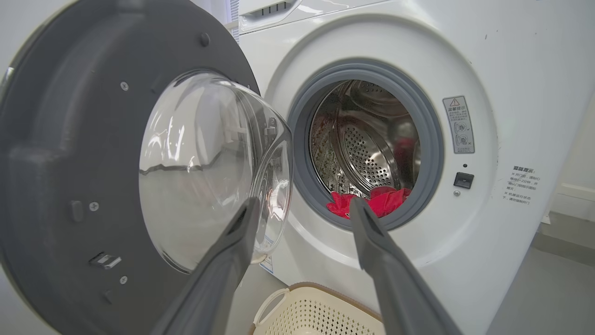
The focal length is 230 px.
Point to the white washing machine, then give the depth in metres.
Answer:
[488, 70], 0.266 metres

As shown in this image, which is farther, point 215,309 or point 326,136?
point 326,136

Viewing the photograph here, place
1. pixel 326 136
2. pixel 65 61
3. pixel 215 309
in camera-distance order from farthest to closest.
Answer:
pixel 326 136 → pixel 65 61 → pixel 215 309

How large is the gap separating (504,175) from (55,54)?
1.544 feet

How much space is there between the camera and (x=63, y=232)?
0.157 metres

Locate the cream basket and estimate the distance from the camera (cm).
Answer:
(321, 314), 57.9 cm

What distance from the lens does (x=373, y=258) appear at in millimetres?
81

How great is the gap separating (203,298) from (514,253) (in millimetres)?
408

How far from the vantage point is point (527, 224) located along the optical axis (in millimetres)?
283

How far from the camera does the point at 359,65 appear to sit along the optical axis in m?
0.383

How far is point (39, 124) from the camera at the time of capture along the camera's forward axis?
0.151m

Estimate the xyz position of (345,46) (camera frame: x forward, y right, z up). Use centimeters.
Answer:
(39.1, 8.5, 23.8)

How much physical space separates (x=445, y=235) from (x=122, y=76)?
0.468 metres

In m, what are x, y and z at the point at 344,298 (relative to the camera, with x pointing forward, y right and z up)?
(0.535, 0.114, -0.267)

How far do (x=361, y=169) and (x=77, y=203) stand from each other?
789mm

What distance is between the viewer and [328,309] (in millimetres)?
564

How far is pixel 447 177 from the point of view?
1.138ft

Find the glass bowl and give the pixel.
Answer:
[204,163]

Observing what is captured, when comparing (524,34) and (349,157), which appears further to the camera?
(349,157)

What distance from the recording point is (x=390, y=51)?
0.347 m
